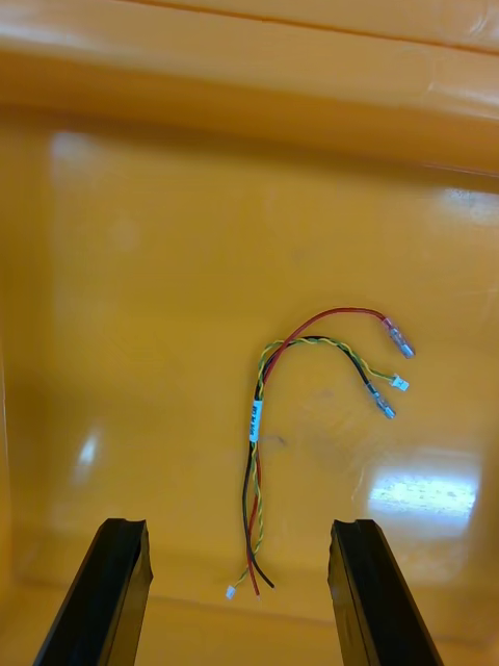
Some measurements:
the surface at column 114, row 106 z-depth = 13.8cm
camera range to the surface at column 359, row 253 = 18.1cm
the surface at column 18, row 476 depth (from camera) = 22.6cm
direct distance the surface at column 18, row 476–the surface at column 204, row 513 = 10.6cm
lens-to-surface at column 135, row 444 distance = 21.7cm
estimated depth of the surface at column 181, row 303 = 19.1cm
